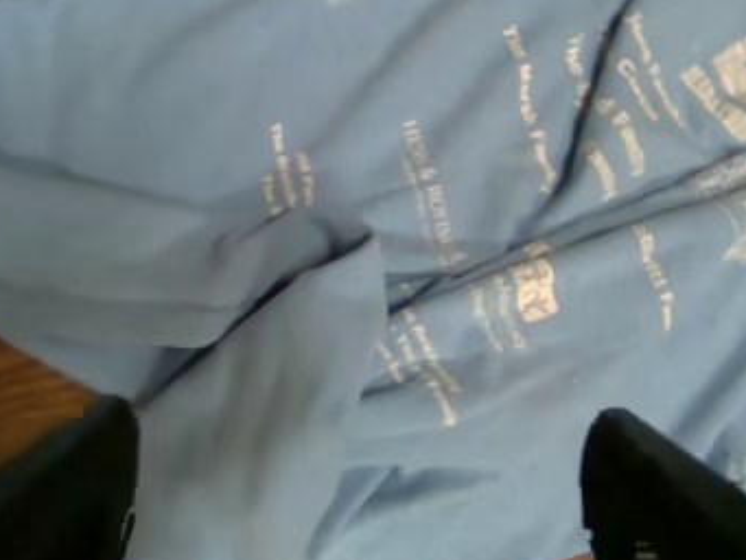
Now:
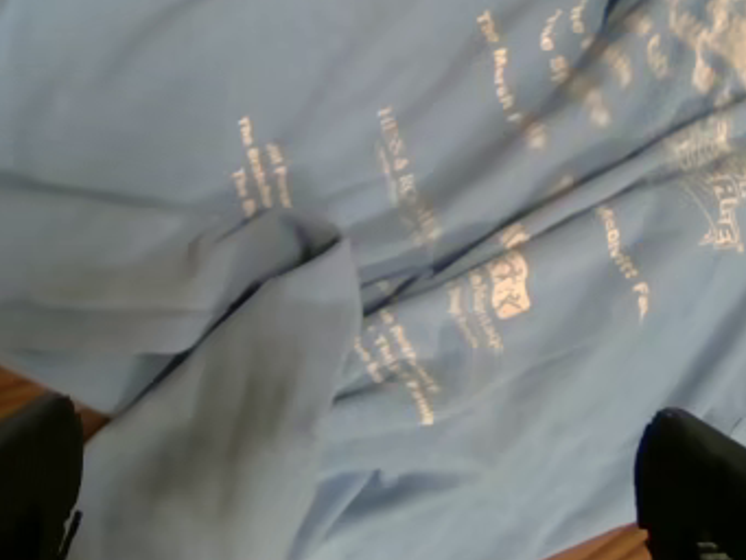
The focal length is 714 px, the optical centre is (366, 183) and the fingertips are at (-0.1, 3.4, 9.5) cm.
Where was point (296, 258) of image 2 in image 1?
[324, 255]
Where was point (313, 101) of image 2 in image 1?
[344, 110]
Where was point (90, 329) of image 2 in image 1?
[114, 320]
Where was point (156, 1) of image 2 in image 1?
[201, 2]
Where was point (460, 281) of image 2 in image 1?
[483, 282]
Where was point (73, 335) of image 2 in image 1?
[97, 325]
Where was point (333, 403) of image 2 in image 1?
[360, 399]
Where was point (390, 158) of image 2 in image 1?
[415, 168]
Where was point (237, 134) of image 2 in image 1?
[268, 140]
